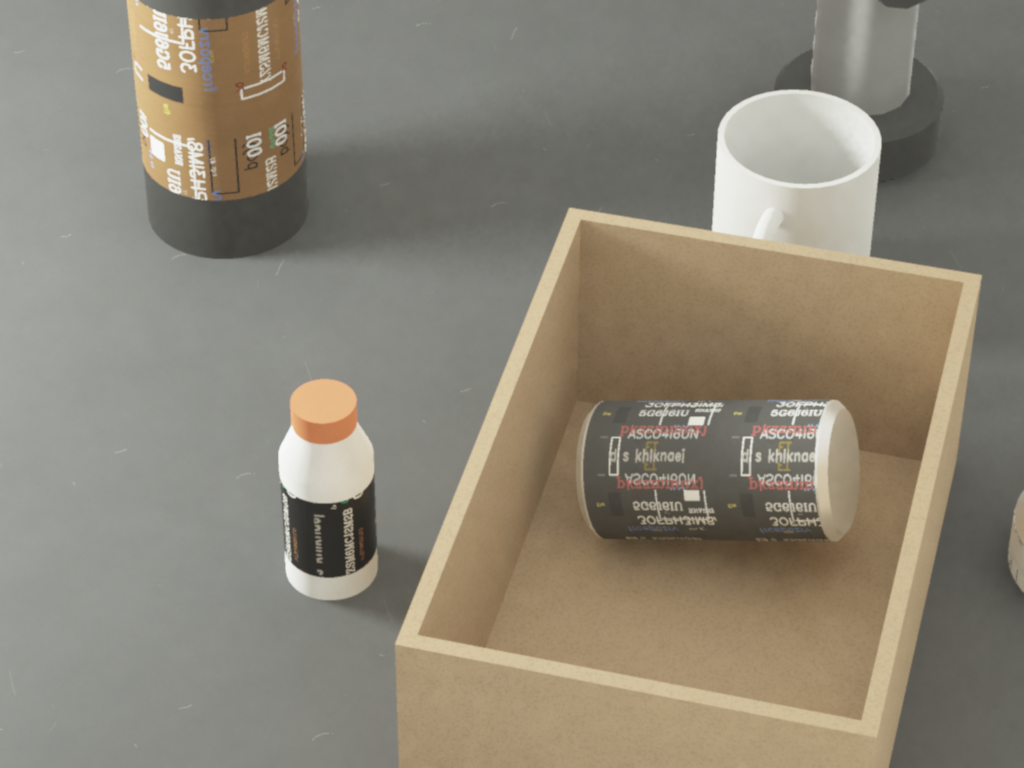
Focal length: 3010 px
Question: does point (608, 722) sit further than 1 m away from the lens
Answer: yes

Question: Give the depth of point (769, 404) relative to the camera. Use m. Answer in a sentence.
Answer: It's about 1.40 m away.

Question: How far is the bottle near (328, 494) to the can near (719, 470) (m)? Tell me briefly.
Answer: Just about 0.18 m.

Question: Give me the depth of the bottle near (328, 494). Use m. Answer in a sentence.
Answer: It's about 1.38 m away.

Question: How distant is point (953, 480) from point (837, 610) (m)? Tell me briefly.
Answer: Estimated: 0.11 m.

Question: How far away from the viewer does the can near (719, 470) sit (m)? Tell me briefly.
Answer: Depth: 1.39 m.

